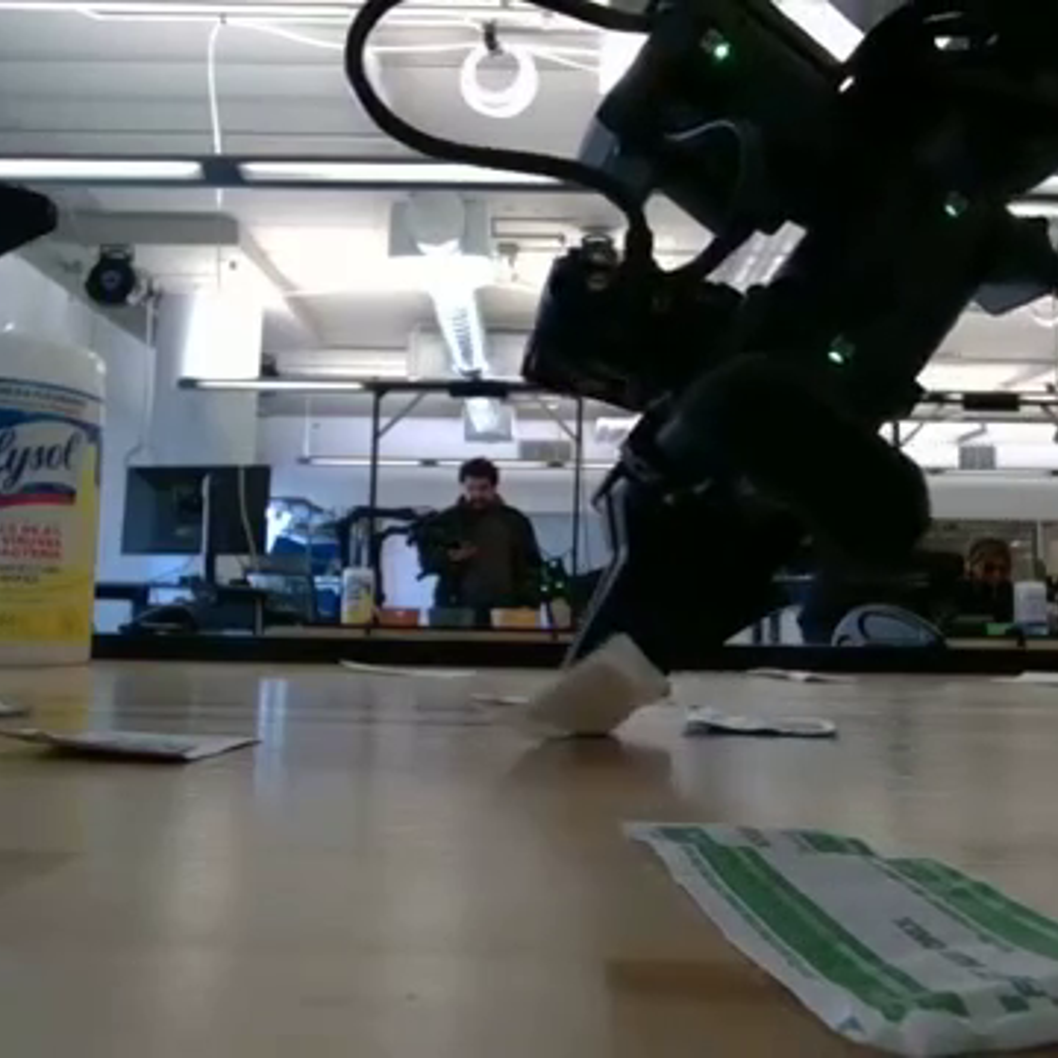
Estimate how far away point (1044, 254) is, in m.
0.301
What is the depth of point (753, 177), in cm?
28.8
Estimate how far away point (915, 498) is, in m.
0.212
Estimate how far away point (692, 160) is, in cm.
29.2
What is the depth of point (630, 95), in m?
0.287
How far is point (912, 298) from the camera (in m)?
0.285
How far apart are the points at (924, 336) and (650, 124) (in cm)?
10.5
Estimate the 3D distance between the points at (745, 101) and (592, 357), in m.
0.087
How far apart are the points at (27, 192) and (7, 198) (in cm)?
0.8
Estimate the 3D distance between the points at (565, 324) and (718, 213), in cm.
6.5
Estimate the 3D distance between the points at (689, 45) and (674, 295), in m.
0.078
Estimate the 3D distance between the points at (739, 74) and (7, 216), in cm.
27.6
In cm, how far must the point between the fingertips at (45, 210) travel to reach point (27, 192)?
0.8
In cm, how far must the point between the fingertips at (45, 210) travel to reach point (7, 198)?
1.3
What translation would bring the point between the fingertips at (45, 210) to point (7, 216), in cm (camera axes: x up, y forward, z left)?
-0.5, -0.8, 1.1
